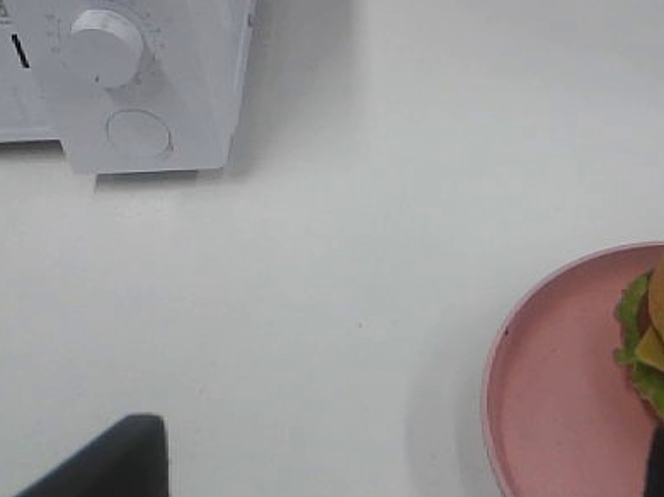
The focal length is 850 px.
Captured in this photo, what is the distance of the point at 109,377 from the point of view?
443mm

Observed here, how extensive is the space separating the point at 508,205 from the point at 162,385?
0.726 feet

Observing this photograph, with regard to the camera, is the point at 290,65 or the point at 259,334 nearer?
the point at 259,334

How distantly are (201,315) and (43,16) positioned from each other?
0.169m

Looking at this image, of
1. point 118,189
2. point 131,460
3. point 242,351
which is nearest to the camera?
point 131,460

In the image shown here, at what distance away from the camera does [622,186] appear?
504 mm

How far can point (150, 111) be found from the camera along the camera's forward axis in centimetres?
48.7

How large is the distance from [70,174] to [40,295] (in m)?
0.099

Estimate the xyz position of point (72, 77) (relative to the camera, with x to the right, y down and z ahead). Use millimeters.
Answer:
(-136, -90, 469)

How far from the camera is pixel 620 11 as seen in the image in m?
0.637

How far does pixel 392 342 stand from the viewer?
440mm

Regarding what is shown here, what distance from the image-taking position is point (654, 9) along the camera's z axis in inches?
24.93

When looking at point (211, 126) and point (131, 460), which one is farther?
point (211, 126)

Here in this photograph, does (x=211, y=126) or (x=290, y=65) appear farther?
(x=290, y=65)

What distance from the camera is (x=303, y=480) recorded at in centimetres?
39.1

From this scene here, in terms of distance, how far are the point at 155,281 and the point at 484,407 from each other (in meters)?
0.204

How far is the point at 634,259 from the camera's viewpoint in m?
0.432

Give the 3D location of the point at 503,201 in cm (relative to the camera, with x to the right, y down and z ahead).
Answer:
(10.3, -2.8, 50.4)

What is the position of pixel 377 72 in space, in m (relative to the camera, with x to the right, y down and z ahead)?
(0.032, -0.125, 0.605)

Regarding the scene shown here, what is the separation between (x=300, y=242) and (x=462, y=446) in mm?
161

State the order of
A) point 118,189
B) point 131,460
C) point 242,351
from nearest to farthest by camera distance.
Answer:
point 131,460
point 242,351
point 118,189

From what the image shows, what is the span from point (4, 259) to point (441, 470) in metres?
0.281

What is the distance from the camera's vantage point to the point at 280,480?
1.288 feet
